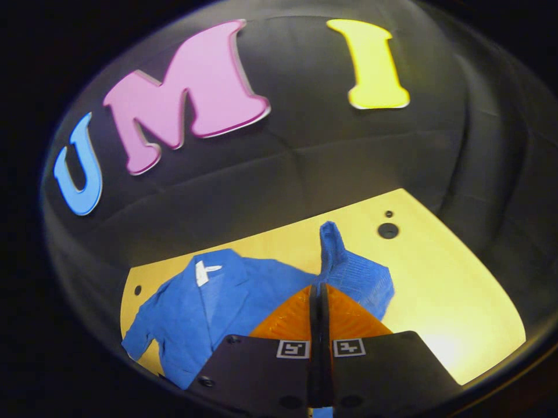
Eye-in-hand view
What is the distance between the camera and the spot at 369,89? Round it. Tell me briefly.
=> I'd estimate 29 cm.
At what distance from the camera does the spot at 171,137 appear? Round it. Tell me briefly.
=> Roughly 31 cm.
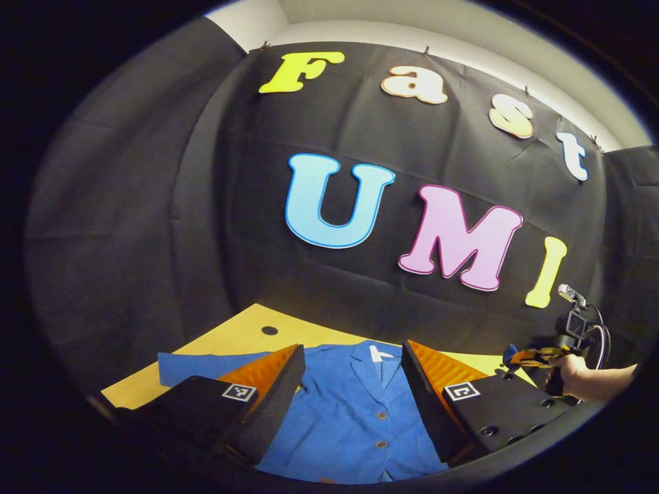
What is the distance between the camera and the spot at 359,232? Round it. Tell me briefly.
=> I'd estimate 67 cm.
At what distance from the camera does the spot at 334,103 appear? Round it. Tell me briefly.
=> Roughly 61 cm.
